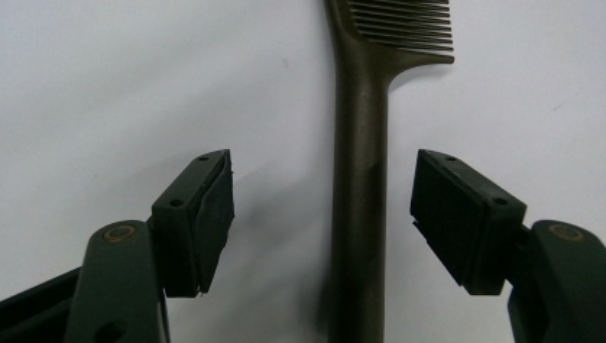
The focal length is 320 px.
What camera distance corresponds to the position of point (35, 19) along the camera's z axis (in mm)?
115

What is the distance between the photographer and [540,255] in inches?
2.40

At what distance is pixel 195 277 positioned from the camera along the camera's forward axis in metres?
0.072

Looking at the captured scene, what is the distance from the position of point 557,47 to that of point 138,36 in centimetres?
16.7

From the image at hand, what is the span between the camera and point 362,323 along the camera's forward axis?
0.102m

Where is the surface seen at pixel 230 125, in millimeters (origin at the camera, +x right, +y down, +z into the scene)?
(-27, -17, 119)

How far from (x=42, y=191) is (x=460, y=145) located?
0.522ft

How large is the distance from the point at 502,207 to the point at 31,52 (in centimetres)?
15.9

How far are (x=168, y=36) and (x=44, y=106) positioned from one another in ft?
0.170

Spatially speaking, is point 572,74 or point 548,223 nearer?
point 548,223

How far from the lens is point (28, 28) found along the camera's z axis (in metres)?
0.115

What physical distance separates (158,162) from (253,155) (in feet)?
0.116

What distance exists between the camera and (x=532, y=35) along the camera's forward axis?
127mm

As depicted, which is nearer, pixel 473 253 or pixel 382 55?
pixel 473 253

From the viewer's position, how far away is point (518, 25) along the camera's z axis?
0.127 meters

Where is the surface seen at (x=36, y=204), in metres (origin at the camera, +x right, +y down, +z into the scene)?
(-0.097, 0.012, 0.114)

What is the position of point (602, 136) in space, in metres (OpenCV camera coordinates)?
(0.123, -0.014, 0.128)

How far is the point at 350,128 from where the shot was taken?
0.356 ft

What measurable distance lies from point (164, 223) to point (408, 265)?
0.093 meters

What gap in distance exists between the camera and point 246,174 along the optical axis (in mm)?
119
